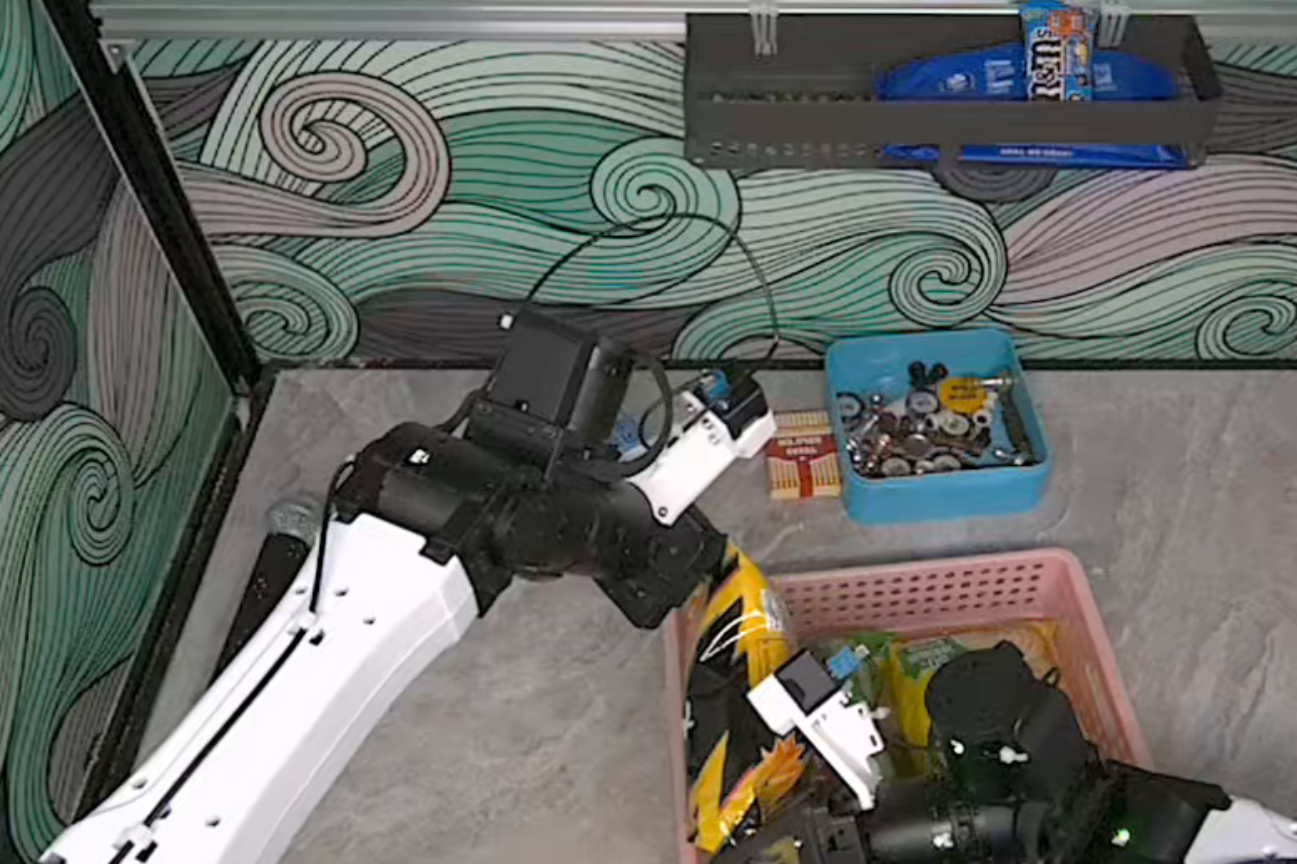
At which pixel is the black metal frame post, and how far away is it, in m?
(152, 141), 1.062 m
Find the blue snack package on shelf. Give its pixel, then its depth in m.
(1057, 59), 0.915 m
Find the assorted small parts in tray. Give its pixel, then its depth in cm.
(940, 425), 117.4 cm
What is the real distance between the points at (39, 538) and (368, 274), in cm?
39.0
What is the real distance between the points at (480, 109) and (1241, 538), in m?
0.780
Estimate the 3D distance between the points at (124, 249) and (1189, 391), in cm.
100.6
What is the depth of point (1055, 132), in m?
0.904
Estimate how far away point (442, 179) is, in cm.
112.0
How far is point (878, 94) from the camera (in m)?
0.958
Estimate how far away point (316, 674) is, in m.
0.476
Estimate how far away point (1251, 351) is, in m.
1.270
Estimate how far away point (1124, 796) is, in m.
0.629
